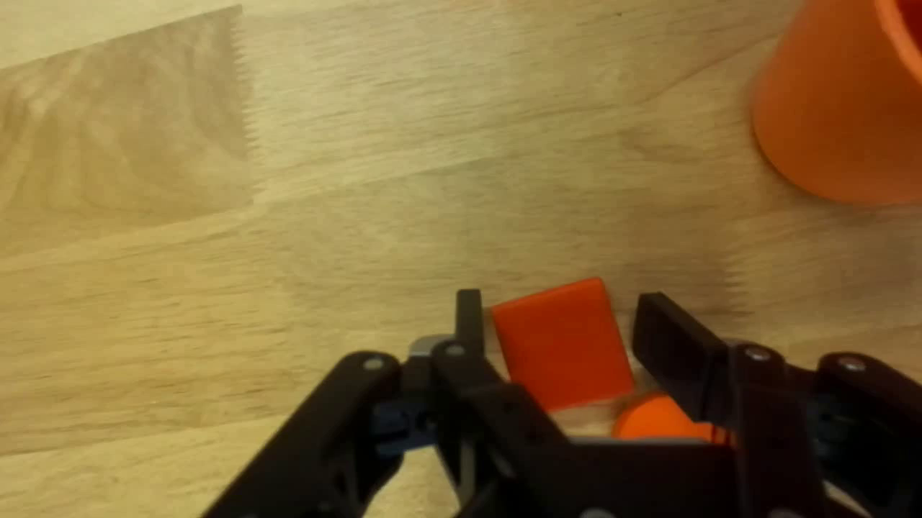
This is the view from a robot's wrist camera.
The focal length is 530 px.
- the red-orange cube measured width: 32 mm
